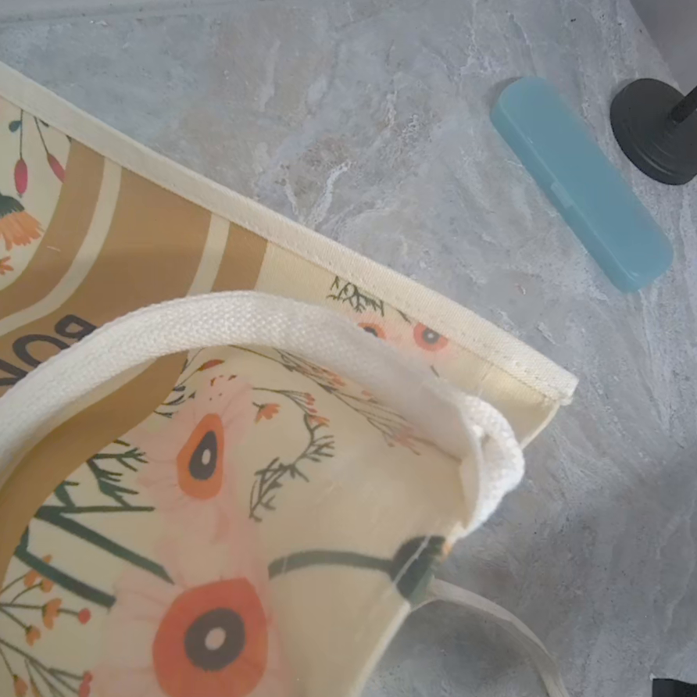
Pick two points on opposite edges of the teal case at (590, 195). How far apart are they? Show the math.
Actual span: about 21.8 cm
Endpoints: (507, 85), (654, 279)
Span in pixels = sqrt((654 - 507)^2 + (279 - 85)^2) = 243 px
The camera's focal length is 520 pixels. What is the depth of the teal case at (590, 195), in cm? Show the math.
Depth = focal length * actual span / span in pixels = 520 * 21.8 / 243 = 46.7 cm
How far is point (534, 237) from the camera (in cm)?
46.4
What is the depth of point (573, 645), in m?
0.377
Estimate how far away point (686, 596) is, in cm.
41.4
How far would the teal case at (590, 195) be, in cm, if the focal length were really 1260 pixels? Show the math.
Depth = focal length * actual span / span in pixels = 1260 * 21.8 / 243 = 113.0 cm
